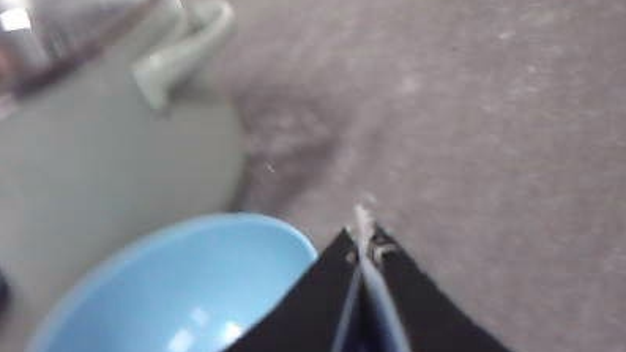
**What's the along-axis gap between the gripper tips and the plate seen at <164, 307>? Report lengths in centimetres. No need to be exact. Leave out the unit.**
15

**How far left/right must the TCP travel to sit in line with the plate seen at <164, 307>? Report lengths in centimetres. No need to be exact. Leave out the unit. Count right as positive.**
-9

**How big a vertical shift, in the end effector's frame, aims the gripper at the plate seen at <164, 307>? Report lengths in centimetres. No need to be exact. Leave out the unit. Positive means up.**
-13

